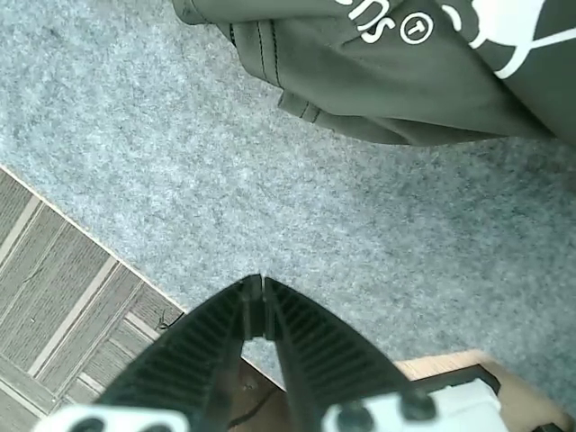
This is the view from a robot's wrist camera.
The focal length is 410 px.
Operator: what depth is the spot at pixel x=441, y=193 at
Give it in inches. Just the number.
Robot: 7.7
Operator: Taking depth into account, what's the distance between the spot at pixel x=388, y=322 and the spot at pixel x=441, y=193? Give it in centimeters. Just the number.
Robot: 7.4
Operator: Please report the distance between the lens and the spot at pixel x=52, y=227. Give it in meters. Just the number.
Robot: 0.907
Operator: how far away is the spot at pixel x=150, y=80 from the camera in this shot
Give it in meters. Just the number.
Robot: 0.198
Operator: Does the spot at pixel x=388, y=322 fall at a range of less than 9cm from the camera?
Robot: No
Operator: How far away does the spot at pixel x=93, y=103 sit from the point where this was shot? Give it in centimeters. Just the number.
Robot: 20.4
